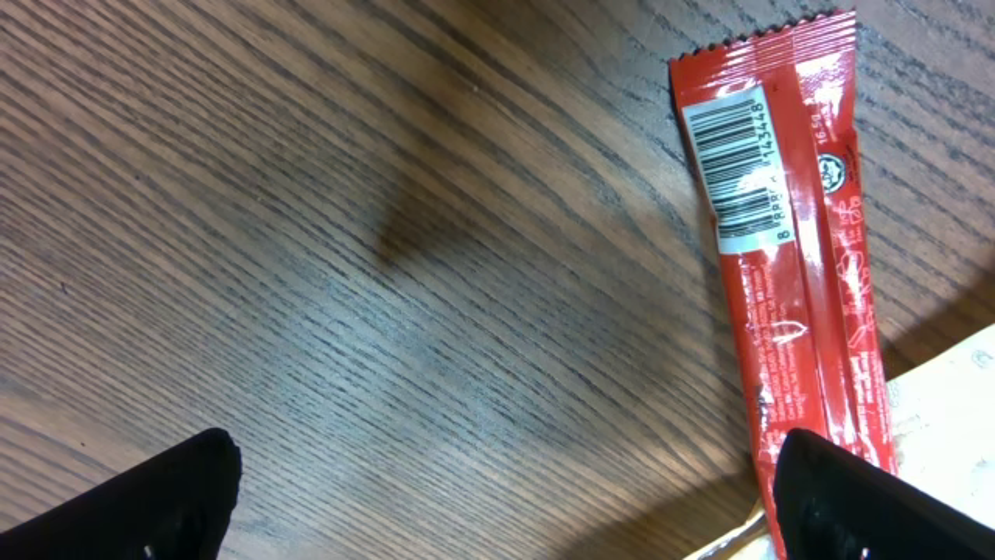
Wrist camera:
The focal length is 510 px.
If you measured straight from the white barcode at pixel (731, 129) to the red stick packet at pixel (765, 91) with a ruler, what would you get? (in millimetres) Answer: That's roughly 9 millimetres.
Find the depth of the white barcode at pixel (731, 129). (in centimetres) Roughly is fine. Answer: Maybe 10 centimetres.
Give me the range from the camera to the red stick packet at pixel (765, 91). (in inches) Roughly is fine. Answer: It's roughly 4 inches from the lens.
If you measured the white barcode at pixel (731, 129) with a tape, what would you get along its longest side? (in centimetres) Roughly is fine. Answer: About 3 centimetres, I think.
